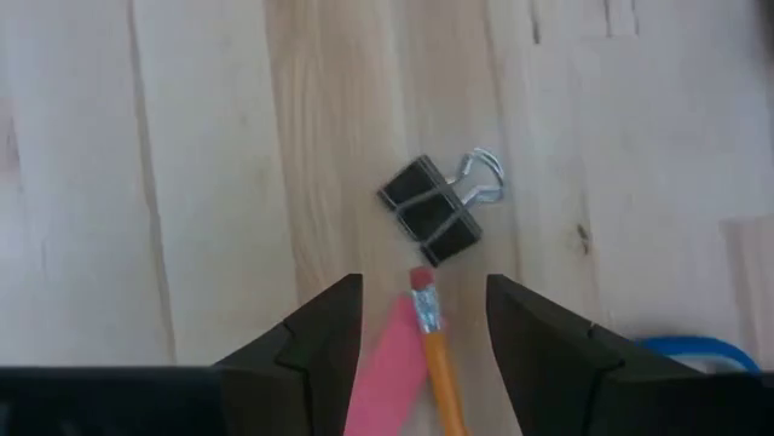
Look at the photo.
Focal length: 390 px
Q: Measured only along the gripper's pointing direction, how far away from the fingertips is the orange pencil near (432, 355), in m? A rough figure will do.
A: 0.01 m.
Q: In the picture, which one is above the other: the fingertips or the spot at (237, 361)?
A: The fingertips.
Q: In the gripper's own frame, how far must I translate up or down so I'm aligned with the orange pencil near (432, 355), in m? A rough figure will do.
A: Down by 0.03 m.
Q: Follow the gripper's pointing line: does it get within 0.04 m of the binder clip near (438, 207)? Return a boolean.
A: True
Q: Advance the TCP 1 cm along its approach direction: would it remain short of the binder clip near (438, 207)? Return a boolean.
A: True
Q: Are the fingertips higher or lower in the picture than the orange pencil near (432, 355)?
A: Higher.
